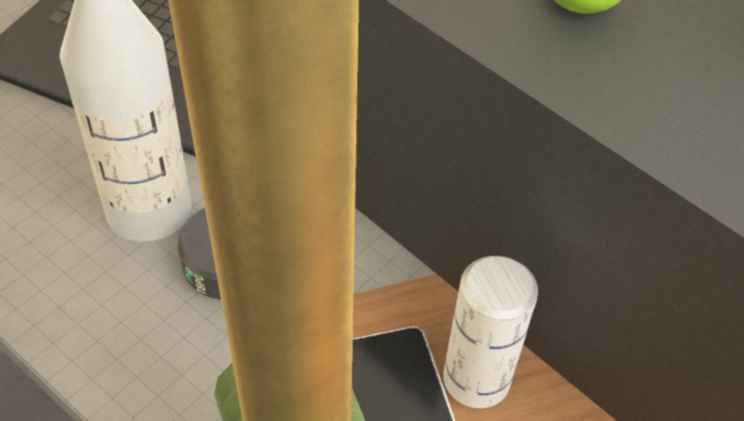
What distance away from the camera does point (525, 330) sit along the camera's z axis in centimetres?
65.8

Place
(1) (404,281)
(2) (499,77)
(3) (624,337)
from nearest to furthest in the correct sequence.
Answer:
(2) (499,77), (3) (624,337), (1) (404,281)

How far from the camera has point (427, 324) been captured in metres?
0.775

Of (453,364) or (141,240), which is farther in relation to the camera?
(141,240)

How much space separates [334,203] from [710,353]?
34.5 centimetres

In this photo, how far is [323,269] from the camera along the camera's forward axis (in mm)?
391

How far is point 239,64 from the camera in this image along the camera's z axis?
29.6 centimetres

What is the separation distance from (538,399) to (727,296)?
0.703 feet

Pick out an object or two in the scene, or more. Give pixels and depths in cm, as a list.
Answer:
- can [489,330]: 63.8 cm

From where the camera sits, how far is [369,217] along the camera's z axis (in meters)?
0.842

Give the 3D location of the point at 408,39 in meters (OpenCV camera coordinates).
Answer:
(0.026, -0.120, 0.658)

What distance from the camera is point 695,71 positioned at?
0.616m

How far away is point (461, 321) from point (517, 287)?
48mm

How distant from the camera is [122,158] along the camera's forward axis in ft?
2.419

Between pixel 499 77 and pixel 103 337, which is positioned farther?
pixel 103 337

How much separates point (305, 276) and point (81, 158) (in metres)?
0.556

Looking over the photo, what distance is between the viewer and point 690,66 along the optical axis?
0.620 meters

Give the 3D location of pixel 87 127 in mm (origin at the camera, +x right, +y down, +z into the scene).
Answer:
(-220, -64, 722)
